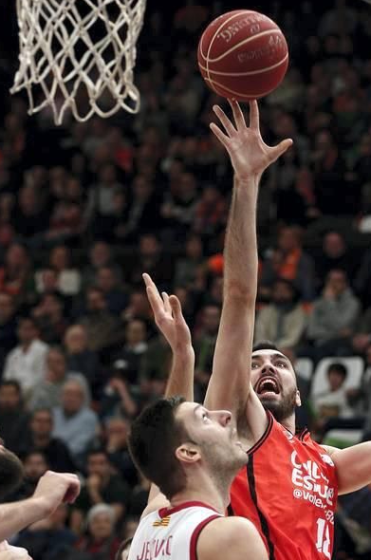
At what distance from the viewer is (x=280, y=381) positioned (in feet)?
32.7

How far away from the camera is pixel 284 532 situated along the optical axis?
30.5 feet

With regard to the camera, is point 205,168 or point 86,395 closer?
point 86,395

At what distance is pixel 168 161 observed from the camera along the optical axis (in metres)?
30.3

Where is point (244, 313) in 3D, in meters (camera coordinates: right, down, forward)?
(0.19, 0.11, 9.13)

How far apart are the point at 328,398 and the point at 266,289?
307 centimetres

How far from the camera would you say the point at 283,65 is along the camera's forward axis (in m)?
10.1

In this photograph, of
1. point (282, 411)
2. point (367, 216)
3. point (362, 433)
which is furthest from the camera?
point (367, 216)

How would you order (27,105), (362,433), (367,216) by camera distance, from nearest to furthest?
1. (362,433)
2. (367,216)
3. (27,105)

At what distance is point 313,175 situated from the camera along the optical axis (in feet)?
92.2

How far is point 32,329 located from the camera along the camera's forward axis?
84.4ft

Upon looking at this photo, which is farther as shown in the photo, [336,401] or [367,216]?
[367,216]

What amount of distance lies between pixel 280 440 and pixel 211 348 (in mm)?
13849

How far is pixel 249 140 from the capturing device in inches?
374

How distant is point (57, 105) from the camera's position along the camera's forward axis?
104ft

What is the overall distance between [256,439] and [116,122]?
23.6m

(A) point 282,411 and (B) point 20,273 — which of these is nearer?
(A) point 282,411

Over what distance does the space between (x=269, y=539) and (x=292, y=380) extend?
0.94 metres

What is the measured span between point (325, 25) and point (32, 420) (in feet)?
35.2

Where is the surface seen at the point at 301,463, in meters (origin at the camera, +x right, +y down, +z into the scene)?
(0.40, 0.63, 9.63)

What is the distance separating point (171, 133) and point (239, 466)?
23577mm

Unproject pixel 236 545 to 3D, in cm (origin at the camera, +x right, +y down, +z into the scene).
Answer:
(13, 68, 718)

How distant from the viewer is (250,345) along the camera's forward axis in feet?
29.8
